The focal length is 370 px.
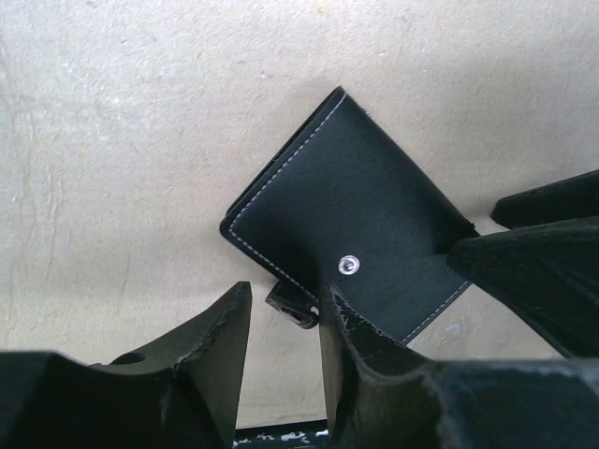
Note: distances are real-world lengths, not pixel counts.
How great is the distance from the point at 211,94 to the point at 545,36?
14.9cm

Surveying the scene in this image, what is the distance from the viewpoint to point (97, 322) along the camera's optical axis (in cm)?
17.3

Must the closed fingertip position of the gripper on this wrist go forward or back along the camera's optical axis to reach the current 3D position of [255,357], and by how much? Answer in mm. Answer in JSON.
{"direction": "forward", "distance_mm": 42}

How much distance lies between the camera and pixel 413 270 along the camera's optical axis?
0.16 meters

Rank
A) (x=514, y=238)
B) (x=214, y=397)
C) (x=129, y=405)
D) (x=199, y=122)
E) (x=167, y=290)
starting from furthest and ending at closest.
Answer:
(x=167, y=290) > (x=199, y=122) > (x=514, y=238) > (x=214, y=397) > (x=129, y=405)

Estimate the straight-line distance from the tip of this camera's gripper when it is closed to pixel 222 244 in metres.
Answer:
0.04

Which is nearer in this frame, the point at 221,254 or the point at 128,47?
the point at 128,47

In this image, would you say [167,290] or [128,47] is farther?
[167,290]

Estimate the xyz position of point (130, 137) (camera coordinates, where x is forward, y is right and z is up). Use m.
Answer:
(0.150, -0.072, 0.038)

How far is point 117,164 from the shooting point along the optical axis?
15.3cm

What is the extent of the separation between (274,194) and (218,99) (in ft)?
0.15

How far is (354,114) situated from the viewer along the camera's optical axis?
0.464ft

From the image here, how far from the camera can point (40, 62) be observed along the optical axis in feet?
0.45

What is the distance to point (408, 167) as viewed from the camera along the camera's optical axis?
15.2 centimetres

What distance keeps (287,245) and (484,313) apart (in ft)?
0.41

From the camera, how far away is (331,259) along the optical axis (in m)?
0.15

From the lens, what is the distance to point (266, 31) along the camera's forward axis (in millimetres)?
145

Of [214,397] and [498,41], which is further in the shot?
[498,41]

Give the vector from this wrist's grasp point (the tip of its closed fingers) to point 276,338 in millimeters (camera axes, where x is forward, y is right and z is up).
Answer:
(40, -6, -32)

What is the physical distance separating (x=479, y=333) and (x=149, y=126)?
201 mm

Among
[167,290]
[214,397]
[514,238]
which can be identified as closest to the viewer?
[214,397]

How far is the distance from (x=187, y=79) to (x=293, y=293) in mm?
101

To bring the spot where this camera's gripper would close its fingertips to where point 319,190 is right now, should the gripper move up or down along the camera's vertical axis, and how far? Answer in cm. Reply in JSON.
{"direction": "up", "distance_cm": 4.0}

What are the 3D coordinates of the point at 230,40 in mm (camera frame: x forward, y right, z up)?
(144, -29, 75)

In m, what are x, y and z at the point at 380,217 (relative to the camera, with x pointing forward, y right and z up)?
(0.153, 0.032, 0.004)

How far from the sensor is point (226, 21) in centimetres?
14.2
